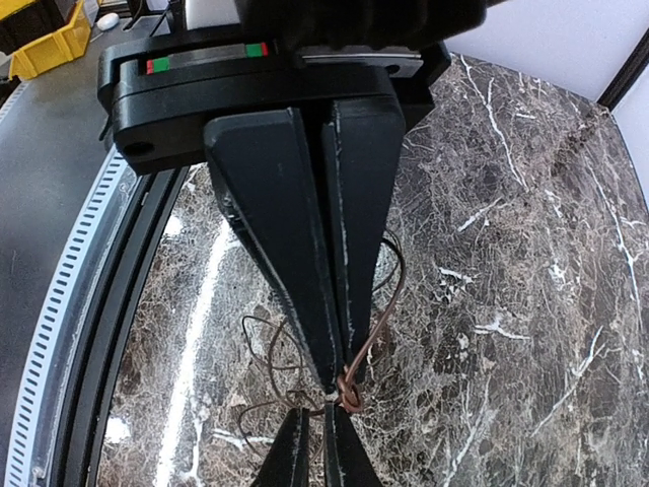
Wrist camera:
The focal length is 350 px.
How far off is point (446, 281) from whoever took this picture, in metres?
0.342 m
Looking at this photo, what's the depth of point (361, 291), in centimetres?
9.0 cm
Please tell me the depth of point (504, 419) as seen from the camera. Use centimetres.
28.1 cm
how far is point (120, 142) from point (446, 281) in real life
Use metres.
0.332 m
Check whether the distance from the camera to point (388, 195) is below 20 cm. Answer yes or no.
yes
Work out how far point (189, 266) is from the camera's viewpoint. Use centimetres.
34.1 cm
